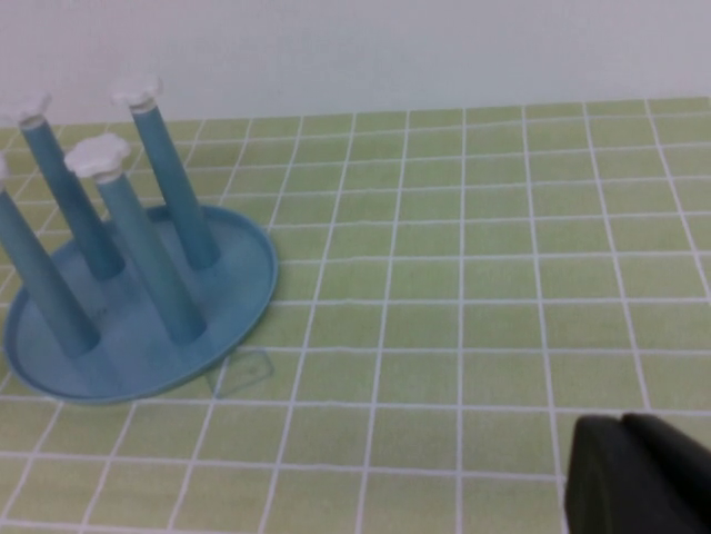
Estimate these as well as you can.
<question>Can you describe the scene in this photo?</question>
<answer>A round blue base with four upright blue posts topped with white caps sits on the left side of a greenish surface ruled with pale lines. A plain pale area lies behind the surface, and a dark, blurry shape intrudes at the bottom right corner. Most of the surface is otherwise empty.</answer>
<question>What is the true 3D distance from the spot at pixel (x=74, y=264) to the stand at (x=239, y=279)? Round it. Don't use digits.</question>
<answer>fourteen centimetres</answer>
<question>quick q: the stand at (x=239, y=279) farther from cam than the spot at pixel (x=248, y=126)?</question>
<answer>no</answer>
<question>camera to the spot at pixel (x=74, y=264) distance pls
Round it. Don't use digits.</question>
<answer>fifty-two centimetres</answer>
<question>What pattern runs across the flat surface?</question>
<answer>It has a grid of pale crossing lines.</answer>
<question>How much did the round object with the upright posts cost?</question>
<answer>The photo doesn't show its price, so I can't tell.</answer>
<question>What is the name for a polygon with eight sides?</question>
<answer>It is called an octagon.</answer>
